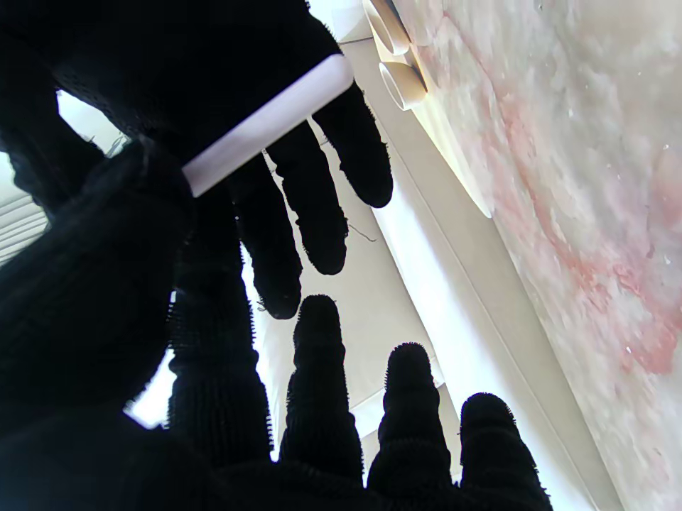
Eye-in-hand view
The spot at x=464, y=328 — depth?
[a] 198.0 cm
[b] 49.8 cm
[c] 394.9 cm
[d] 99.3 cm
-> b
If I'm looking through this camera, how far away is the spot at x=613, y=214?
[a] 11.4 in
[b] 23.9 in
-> a
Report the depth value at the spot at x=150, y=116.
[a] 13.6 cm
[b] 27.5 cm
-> a
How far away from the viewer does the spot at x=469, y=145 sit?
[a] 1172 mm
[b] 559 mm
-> b
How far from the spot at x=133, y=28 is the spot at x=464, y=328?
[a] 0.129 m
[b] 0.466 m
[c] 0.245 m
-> b
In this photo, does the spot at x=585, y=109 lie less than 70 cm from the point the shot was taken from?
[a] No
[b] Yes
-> b
